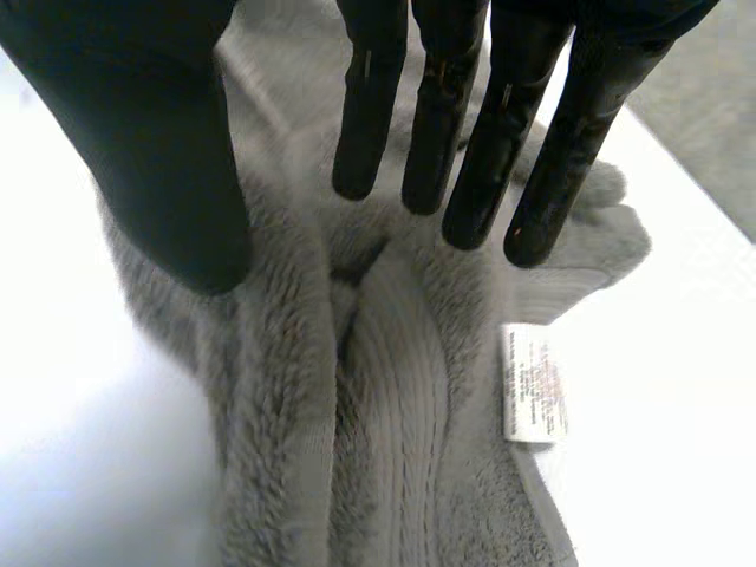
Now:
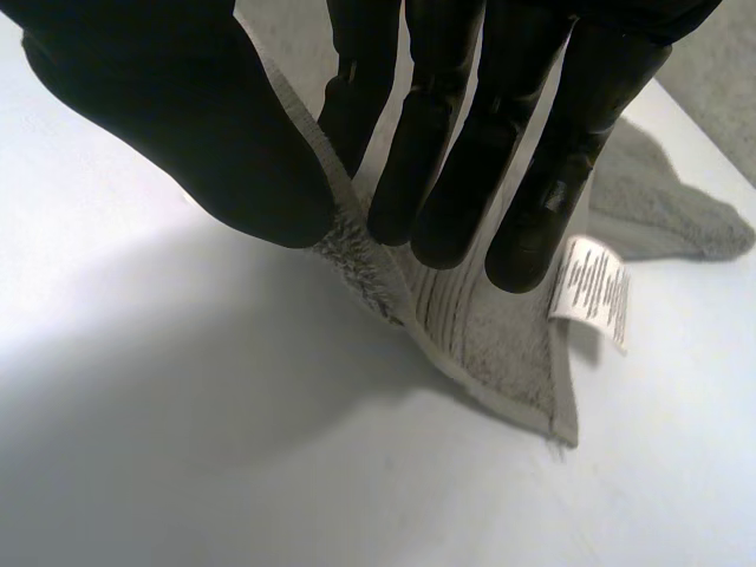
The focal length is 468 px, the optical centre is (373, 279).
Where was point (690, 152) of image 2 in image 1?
[751, 279]
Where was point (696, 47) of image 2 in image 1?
[754, 173]
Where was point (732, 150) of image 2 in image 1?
out of view
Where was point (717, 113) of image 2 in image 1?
out of view
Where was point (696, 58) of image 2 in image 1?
[754, 183]
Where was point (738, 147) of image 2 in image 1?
out of view
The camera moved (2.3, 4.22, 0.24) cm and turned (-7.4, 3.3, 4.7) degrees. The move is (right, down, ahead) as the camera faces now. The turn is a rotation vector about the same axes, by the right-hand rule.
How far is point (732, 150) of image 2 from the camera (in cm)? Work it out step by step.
In image 1: out of view, so can't triangulate
Estimated depth ≈ 54.3 cm
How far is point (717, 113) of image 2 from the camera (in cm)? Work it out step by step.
In image 1: out of view, so can't triangulate
Estimated depth ≈ 54.5 cm
